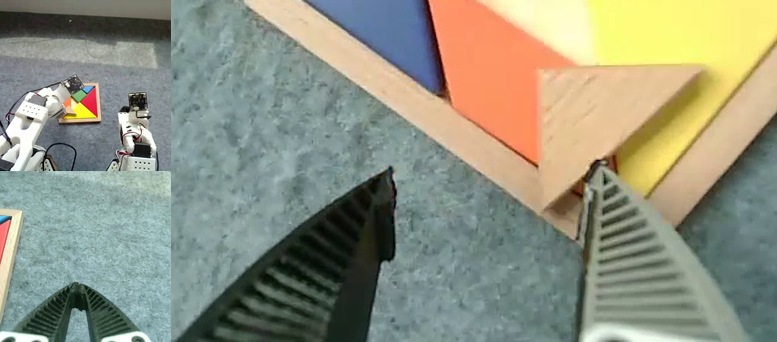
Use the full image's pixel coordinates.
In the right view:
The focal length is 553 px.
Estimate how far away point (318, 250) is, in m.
0.10
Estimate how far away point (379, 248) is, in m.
0.12
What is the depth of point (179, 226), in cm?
17.6
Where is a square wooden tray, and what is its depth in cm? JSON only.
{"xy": [341, 45], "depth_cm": 14.4}
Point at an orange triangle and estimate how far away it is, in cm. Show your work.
Pixel: (495, 62)
Endpoints: (456, 108), (511, 22)
Size in pixels = √((511 - 456)² + (108 - 22)²) = 102 px
True size ≈ 2.5 cm
Distance = focal length × true size / size in pixels = 553 × 2.5 / 102 = 13.6 cm
